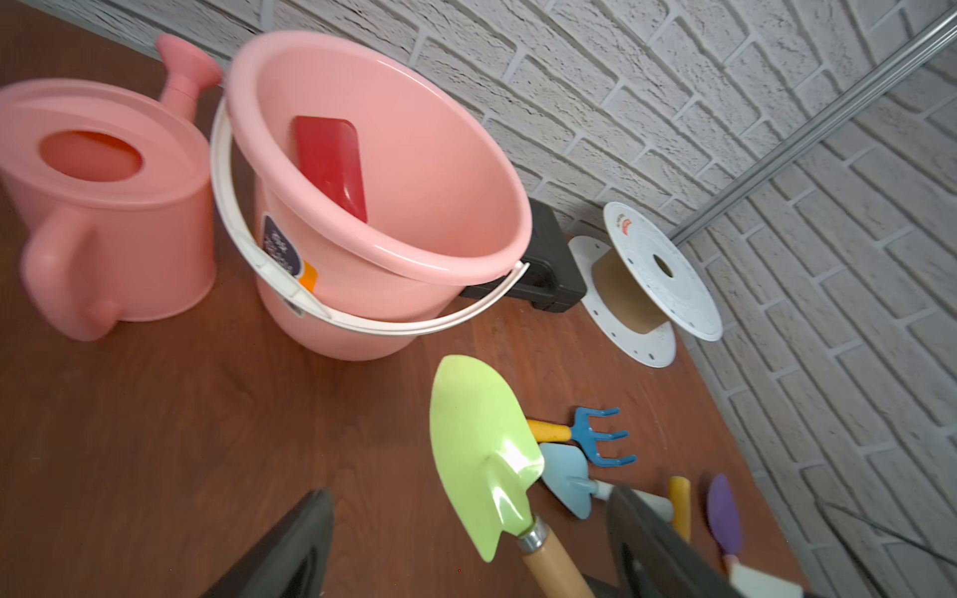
Fingertips: closer than 0.073 meters to the matte green trowel located at (490, 462)? True or false?

False

What's the spacing between the jaw tips and the pink watering can located at (104, 154)? A rough figure will do.

0.28 meters

So if I just push forward from here, do I pass within 0.015 meters of the smooth pink bucket located at (446, 233)? True or false?

False

How much more must the gripper move forward for its fingers to be level with the smooth pink bucket located at (446, 233)? A rough figure will do.

0.28 meters

